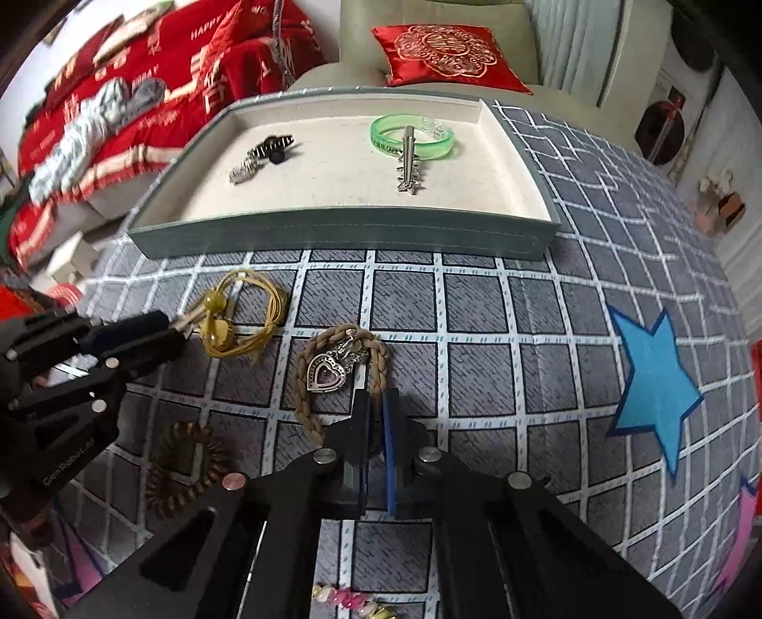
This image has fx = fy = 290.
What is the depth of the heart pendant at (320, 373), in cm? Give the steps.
True span: about 1.9 cm
Edges: (306, 373), (346, 373)
Span in the image = 346 - 306 = 40 px
Depth = focal length * true span / span in the image = 290 * 1.9 / 40 = 13.8 cm
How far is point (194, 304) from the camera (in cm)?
15.8
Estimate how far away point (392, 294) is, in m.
0.156
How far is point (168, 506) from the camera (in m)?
0.095
